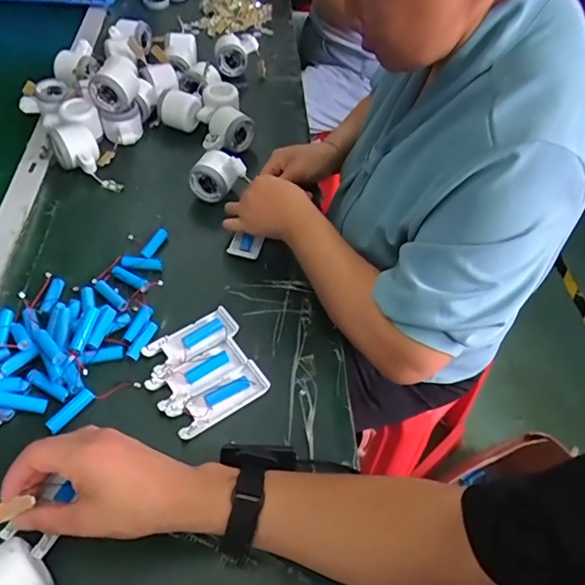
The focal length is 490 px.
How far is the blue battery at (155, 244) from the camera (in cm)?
63.2
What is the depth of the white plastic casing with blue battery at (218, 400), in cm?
51.0
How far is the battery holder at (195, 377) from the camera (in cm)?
51.4
